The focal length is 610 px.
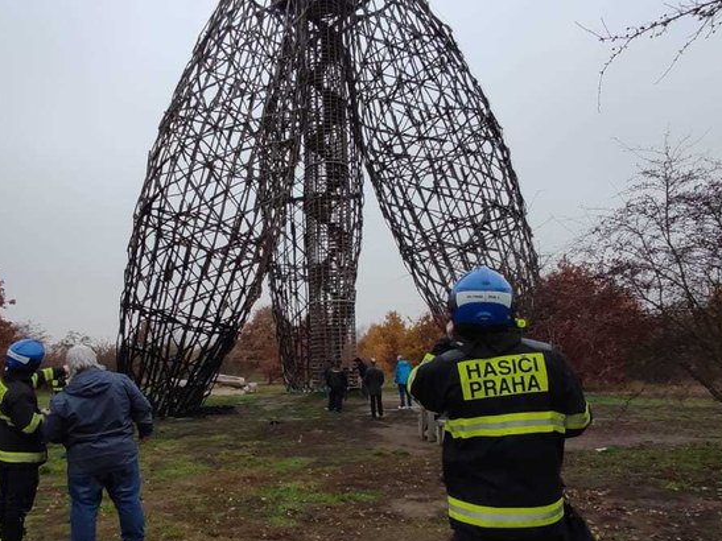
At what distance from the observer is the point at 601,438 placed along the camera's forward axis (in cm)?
1073

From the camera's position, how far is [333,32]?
16.7 m

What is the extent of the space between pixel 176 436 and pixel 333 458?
14.2ft

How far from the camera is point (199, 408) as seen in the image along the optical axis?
15343mm

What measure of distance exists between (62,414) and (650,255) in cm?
677

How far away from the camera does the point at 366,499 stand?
661 centimetres

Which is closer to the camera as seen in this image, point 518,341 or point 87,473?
point 518,341

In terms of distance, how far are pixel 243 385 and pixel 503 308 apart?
104 ft

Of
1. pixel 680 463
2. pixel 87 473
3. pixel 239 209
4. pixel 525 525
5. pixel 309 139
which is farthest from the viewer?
pixel 309 139

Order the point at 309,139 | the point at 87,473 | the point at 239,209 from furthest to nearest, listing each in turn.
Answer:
the point at 309,139
the point at 239,209
the point at 87,473

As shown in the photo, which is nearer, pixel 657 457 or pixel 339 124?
pixel 657 457

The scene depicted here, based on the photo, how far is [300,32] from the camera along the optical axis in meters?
14.5

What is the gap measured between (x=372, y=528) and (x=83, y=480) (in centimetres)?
264

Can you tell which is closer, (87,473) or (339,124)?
(87,473)

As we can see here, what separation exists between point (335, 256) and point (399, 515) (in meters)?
12.9

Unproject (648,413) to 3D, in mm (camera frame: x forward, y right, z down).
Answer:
(14100, 6439, 3295)

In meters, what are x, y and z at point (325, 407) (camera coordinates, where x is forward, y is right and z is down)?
(16.70, -1.04, 3.87)

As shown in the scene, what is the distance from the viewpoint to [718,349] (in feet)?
24.6

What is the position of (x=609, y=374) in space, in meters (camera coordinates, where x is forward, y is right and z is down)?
(8.37, 3.29, 1.42)

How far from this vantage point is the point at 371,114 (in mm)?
14519

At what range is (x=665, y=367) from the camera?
26.4 feet

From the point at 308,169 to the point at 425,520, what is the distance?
13.8 m

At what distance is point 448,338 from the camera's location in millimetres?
3125
